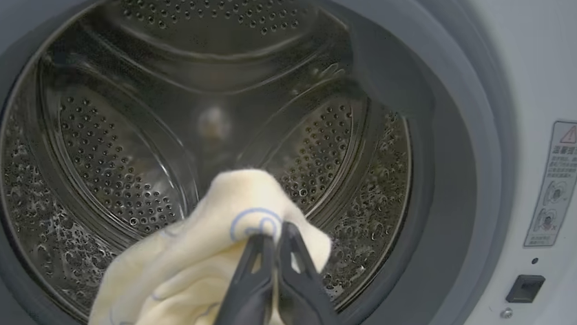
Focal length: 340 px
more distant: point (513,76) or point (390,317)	Point (390,317).
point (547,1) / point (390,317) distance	8.9 in.
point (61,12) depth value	5.0 in.
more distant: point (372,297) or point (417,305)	Point (372,297).
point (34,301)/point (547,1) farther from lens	Point (34,301).
